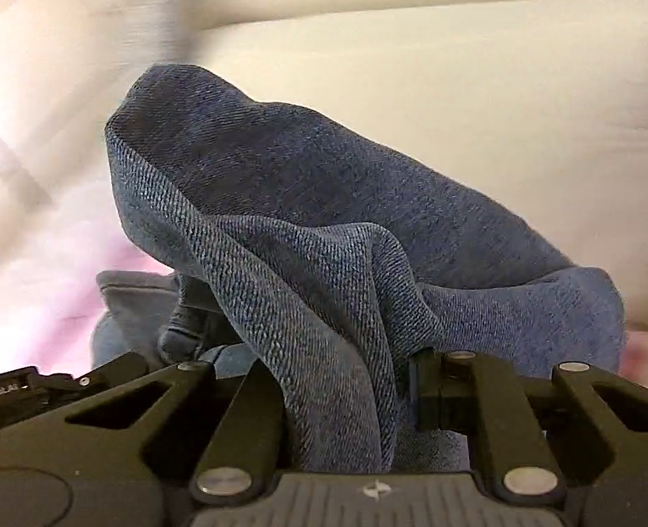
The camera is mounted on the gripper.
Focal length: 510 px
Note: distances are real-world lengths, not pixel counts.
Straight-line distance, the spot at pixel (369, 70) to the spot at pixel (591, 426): 621mm.
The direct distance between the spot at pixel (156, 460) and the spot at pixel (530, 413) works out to 57mm.
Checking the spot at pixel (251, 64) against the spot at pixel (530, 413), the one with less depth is the spot at pixel (530, 413).
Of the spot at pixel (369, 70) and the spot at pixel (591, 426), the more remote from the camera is the spot at pixel (369, 70).
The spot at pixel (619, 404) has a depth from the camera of 75mm.
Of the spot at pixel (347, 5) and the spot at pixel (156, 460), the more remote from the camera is the spot at pixel (347, 5).
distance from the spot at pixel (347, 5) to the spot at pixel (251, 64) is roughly 245mm
